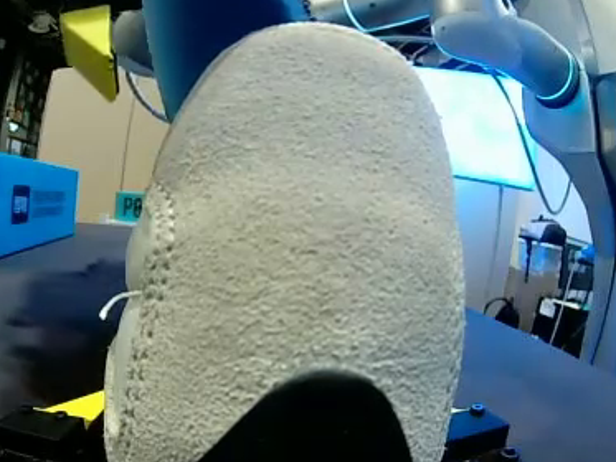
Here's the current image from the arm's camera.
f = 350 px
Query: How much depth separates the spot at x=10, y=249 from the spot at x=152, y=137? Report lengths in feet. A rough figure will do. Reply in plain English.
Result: The spot at x=152, y=137 sits 6 ft further back.
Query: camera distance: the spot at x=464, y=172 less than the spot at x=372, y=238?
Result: no
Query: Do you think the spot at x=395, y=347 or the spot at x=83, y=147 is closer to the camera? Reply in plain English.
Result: Should be the spot at x=395, y=347.
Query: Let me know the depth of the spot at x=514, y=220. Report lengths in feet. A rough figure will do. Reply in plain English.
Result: 9 ft, roughly.
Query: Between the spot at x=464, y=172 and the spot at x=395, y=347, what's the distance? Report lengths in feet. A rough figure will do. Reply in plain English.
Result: My estimate is 6 ft.
